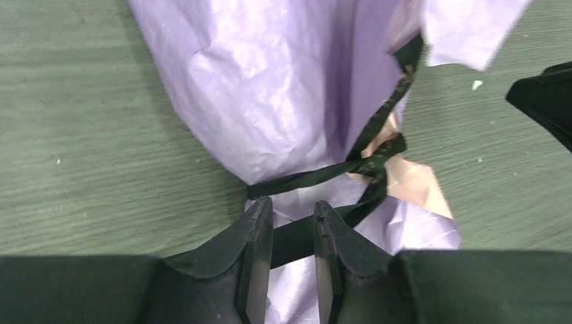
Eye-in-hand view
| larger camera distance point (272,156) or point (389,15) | Point (272,156). |
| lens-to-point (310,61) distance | 15.7cm. |
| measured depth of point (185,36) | 14.3cm. |
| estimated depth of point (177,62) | 14.7cm. |
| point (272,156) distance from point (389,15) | 7.8cm. |
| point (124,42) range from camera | 16.8cm. |
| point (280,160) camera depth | 15.7cm. |
